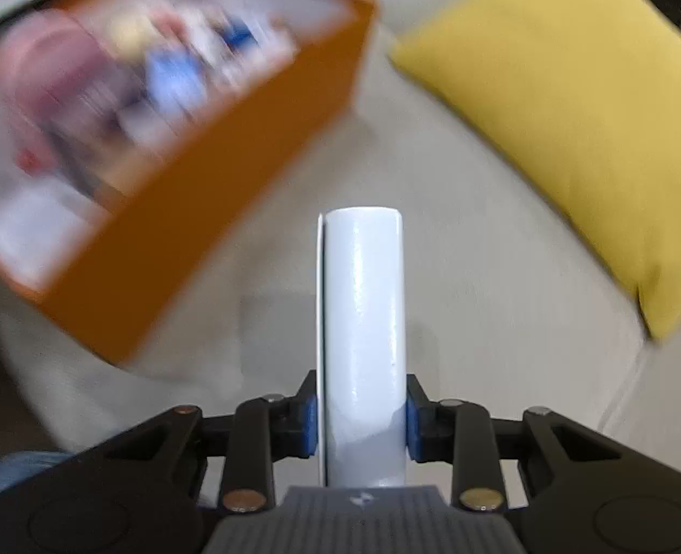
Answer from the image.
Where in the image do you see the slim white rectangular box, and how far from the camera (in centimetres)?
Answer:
(364, 334), 10.8 cm
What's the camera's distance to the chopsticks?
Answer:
Not visible
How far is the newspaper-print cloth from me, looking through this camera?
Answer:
Newspaper-print cloth not found
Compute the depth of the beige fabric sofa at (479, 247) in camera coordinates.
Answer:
About 24.2 cm
